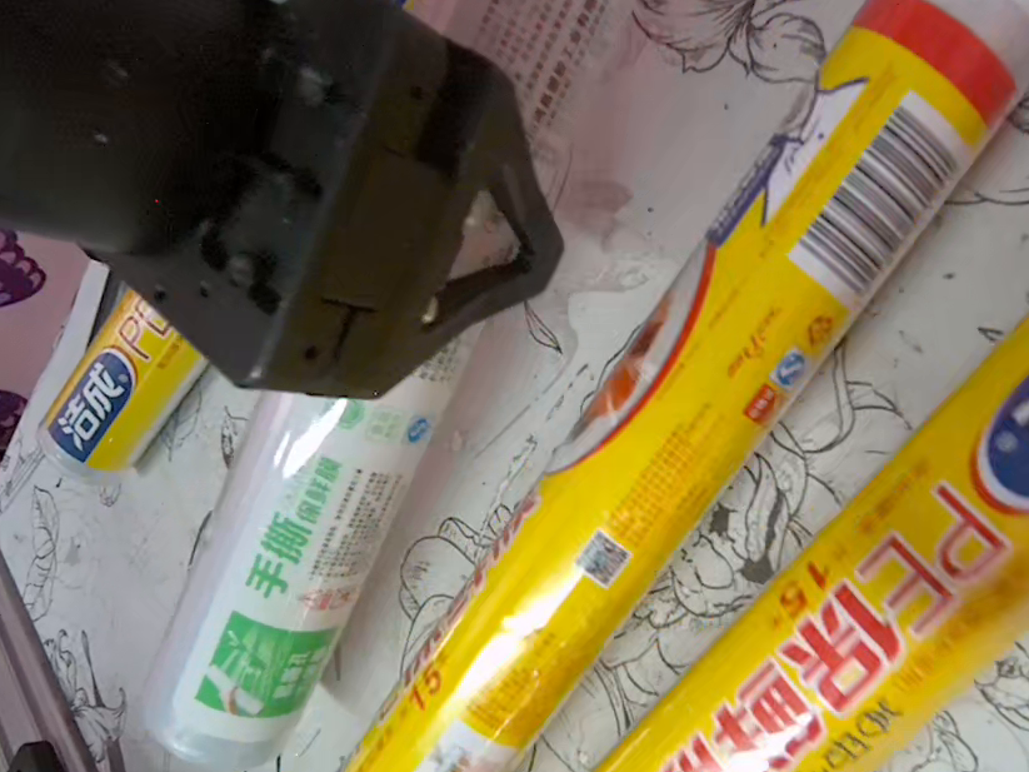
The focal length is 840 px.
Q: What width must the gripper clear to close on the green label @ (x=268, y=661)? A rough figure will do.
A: The estimated width of the green label @ (x=268, y=661) is 1 in.
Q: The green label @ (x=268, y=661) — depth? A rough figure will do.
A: The z-distance from the camera to the green label @ (x=268, y=661) is 9 in.
